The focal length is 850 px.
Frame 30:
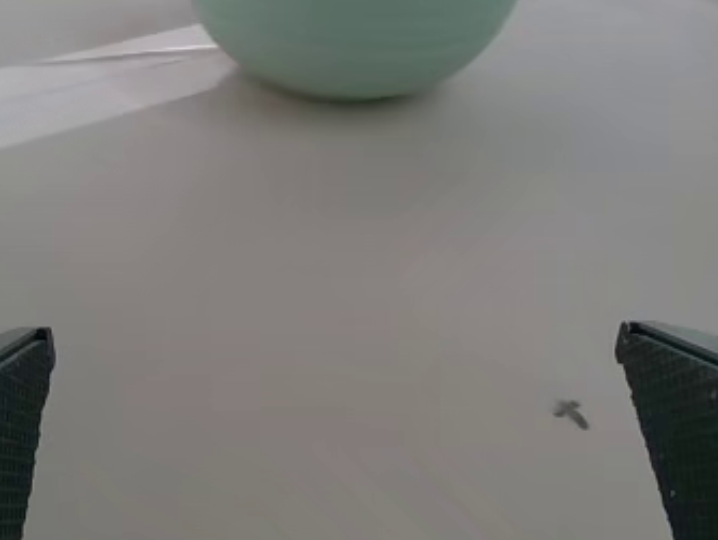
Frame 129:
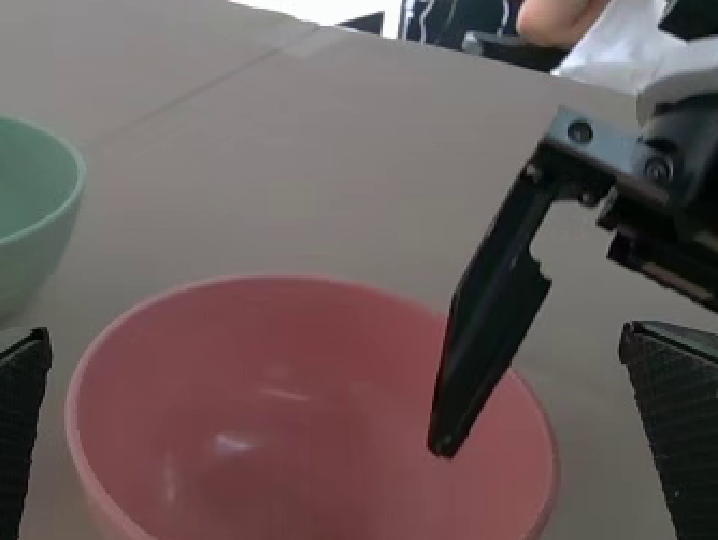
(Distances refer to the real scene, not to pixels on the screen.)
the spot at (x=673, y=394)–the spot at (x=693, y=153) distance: 0.10 metres
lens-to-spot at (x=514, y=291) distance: 0.21 metres
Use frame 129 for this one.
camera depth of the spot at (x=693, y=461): 0.09 metres
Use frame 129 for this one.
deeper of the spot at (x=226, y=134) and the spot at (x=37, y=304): The spot at (x=226, y=134)
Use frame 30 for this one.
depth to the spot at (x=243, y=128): 0.33 metres
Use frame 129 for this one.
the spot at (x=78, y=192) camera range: 0.31 metres
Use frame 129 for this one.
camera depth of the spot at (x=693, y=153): 0.18 metres
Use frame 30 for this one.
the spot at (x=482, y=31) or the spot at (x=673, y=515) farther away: The spot at (x=482, y=31)
